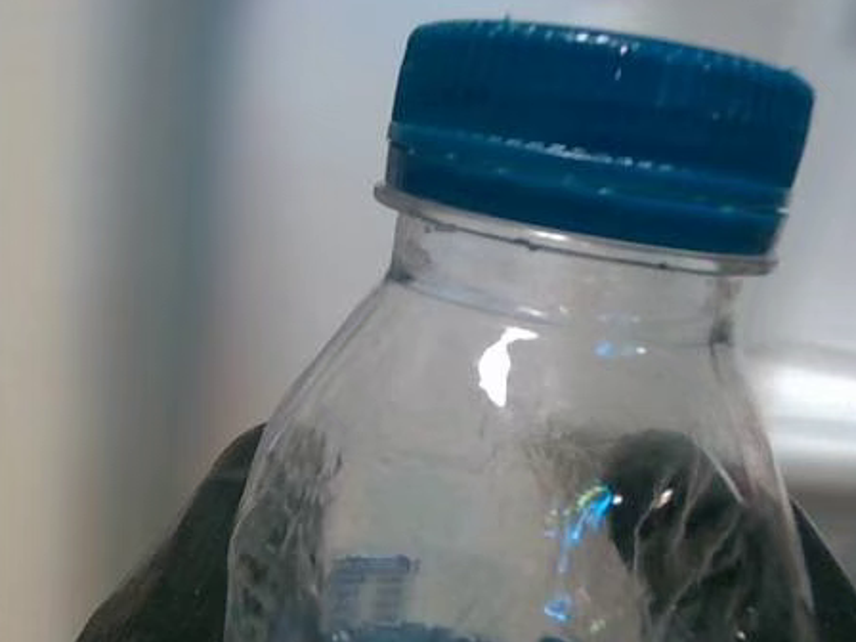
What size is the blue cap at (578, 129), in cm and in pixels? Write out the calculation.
Real size ≈ 3.3 cm
Opposite edges: (397, 99), (794, 166)
Apparent size = √((794 − 397)² + (166 − 99)²) = 403 px
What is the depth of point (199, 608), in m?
0.06
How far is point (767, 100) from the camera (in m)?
0.06
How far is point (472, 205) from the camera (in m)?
0.06
